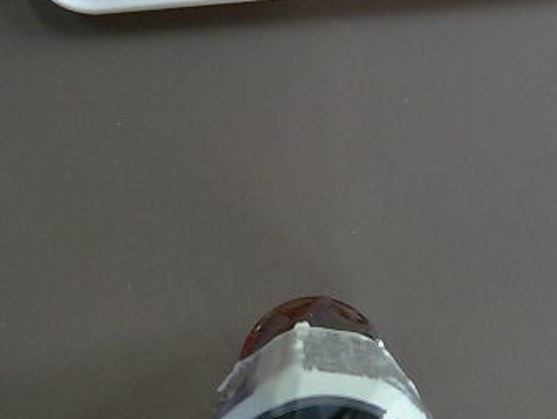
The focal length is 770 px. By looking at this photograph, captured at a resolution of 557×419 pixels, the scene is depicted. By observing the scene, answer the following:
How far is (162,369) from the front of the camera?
13.91 inches

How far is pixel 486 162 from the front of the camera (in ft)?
1.14

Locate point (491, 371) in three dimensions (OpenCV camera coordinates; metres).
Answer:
(0.094, 0.071, 0.346)

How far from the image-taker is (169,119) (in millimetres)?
355

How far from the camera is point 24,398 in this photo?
35.6 cm

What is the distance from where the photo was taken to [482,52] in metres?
0.35

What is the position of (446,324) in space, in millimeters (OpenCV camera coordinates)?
(74, 51, 348)

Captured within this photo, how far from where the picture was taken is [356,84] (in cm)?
35.1

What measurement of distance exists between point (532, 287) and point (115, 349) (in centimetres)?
18.9

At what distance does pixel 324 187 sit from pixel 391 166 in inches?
1.25

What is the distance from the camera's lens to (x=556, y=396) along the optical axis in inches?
13.58

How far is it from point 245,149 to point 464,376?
0.14m

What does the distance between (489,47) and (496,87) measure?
19 mm

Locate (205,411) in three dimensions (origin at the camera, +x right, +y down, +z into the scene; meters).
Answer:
(-0.033, 0.090, 0.352)

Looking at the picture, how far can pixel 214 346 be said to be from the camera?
0.35 metres

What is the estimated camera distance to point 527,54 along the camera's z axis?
1.139ft

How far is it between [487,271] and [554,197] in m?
0.04

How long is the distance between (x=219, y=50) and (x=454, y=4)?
11.0cm
